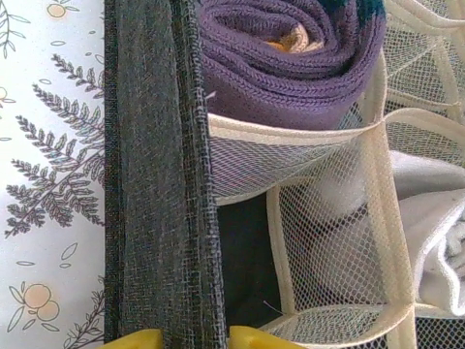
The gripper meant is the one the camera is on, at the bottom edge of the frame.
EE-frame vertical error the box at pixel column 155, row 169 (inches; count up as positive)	+1.4
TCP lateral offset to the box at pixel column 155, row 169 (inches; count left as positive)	+0.4
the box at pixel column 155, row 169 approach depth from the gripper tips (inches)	1.3
